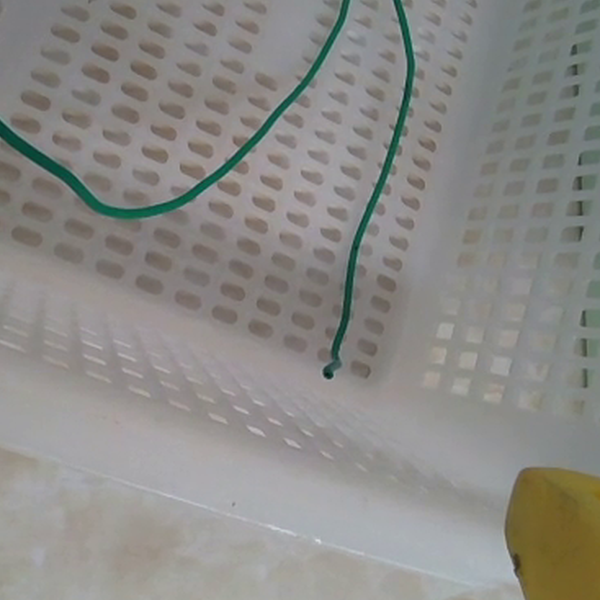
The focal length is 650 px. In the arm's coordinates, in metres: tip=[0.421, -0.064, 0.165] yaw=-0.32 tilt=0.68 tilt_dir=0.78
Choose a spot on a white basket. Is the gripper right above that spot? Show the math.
White basket: pixel (134, 8)
Where the gripper would land: (138, 451)
Offset right in the image: about 0.018 m
Offset up in the image: about 0.152 m
Image right, in the arm's axes = (cos(yaw), sin(yaw)) = (cos(-0.32), sin(-0.32)) = (0.949, -0.315)
Image up, in the arm's axes = (-sin(yaw), cos(yaw)) = (0.315, 0.949)
Move = offset right * image right + offset up * image up = 0.018 * (0.949, -0.315) + 0.152 * (0.315, 0.949) = (0.065, 0.139) m
New position = tip + move = (0.421, -0.064) + (0.065, 0.139) = (0.486, 0.075) m
Distance to move = sqrt(0.065^2 + 0.139^2) = 0.153 m
Lined up (within 0.02 m)? 0.153 >= 0.02, so no
